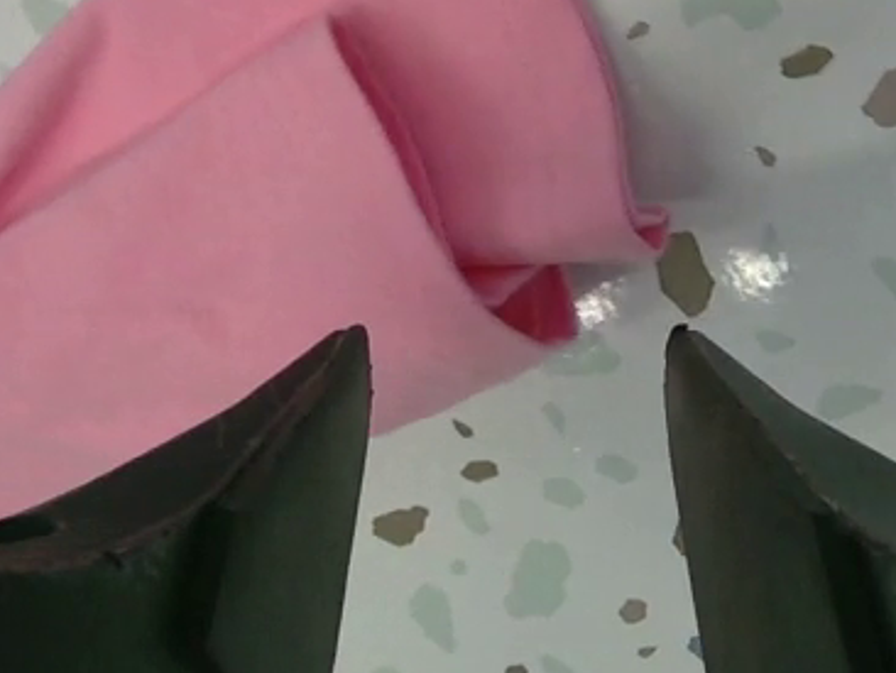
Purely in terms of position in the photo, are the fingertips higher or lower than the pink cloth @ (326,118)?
lower
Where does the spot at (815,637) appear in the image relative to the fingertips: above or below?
below
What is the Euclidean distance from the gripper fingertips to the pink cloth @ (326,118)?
~8.1 centimetres
